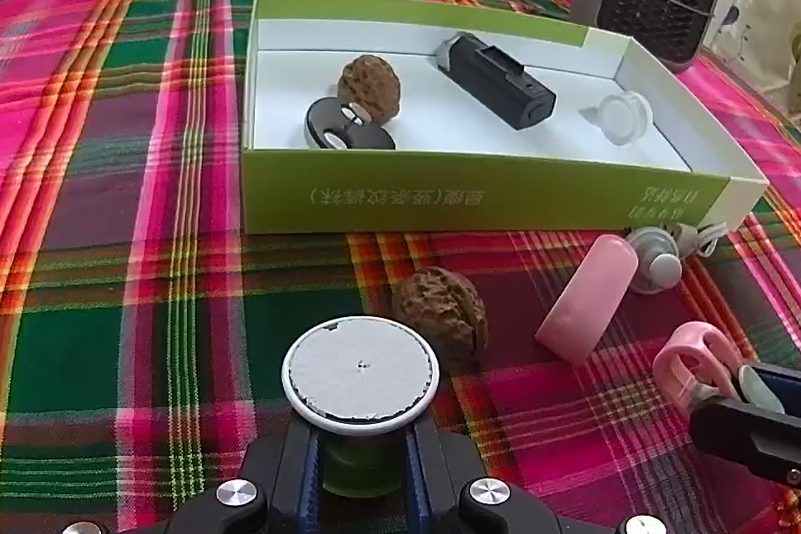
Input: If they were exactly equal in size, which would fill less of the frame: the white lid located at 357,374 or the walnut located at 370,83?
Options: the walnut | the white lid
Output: the walnut
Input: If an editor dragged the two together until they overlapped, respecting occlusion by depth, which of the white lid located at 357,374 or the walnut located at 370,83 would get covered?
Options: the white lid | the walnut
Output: the walnut
